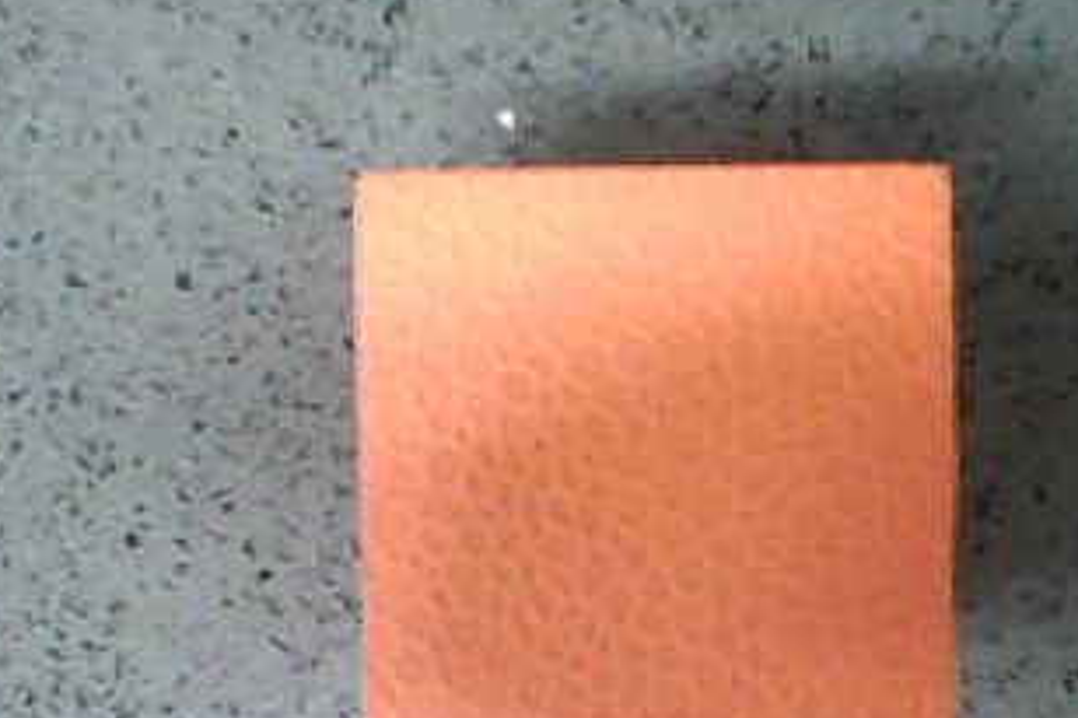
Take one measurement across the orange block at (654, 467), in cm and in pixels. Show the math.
True size ≈ 5.9 cm
Opposite edges: (362, 467), (957, 467)
Apparent size = 957 − 362 = 595 px
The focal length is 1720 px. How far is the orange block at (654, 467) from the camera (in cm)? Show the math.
Distance = focal length × true size / apparent size = 1720 × 5.9 / 595 = 17.1 cm
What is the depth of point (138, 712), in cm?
23.4
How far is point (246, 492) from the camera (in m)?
0.235
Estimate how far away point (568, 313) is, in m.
0.173
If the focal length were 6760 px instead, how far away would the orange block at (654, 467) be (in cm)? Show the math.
Distance = focal length × true size / apparent size = 6760 × 5.9 / 595 = 67.0 cm
